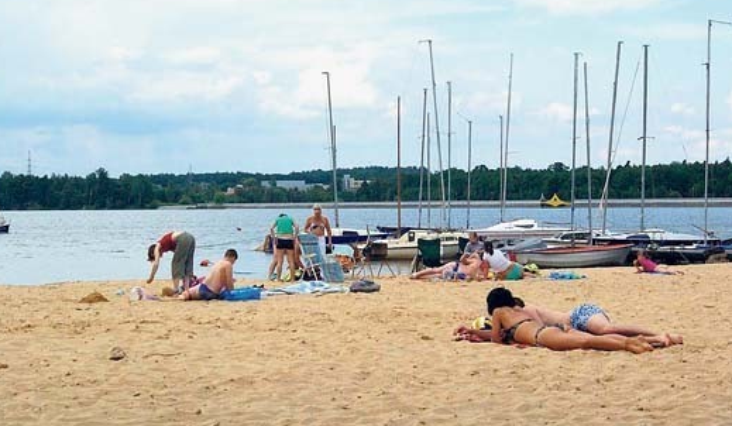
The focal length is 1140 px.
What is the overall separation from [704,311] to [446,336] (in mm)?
4229

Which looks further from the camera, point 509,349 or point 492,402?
point 509,349

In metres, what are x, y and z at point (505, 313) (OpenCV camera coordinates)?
(1.41, 1.02, 11.53)

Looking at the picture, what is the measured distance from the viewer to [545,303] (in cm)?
1668

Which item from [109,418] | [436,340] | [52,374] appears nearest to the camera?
[109,418]

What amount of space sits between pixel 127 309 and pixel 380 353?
5487mm

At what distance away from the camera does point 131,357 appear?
1070 cm

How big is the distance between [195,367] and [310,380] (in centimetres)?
123

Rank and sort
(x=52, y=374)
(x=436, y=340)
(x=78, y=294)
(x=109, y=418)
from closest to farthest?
(x=109, y=418) → (x=52, y=374) → (x=436, y=340) → (x=78, y=294)

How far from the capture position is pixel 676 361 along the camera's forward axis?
33.6ft

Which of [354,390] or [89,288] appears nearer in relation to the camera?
[354,390]

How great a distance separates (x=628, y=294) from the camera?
17.9m

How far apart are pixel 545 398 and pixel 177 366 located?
343 cm

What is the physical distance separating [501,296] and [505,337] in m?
0.42

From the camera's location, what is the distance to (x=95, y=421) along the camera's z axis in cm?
795

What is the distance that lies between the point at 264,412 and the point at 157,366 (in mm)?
2311

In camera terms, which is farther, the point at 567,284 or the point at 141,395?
the point at 567,284

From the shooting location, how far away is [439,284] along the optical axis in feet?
67.0

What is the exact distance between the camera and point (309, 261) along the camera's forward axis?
20.4m

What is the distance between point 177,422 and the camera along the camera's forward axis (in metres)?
7.97

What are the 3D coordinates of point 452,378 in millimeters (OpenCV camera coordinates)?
(724, 1394, 9642)

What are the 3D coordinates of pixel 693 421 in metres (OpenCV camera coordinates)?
(2.24, 1.42, 7.85)

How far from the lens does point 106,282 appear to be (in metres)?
22.9
